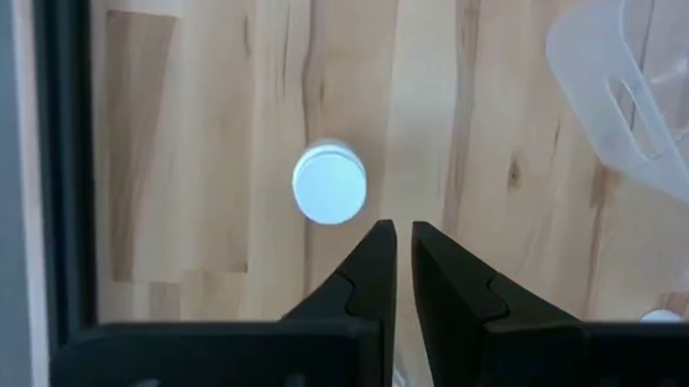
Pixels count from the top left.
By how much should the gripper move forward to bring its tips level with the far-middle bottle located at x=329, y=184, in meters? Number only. 0.091
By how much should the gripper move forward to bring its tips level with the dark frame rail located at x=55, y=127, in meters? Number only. 0.134
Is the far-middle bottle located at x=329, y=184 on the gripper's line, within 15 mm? No.
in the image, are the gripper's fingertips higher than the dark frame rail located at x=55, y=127 No.
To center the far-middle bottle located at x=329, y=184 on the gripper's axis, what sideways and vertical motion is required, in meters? 0.030 to the left, then 0.022 down
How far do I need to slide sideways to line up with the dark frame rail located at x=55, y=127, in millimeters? 198 to the left
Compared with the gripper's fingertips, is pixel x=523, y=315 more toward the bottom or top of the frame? Bottom.
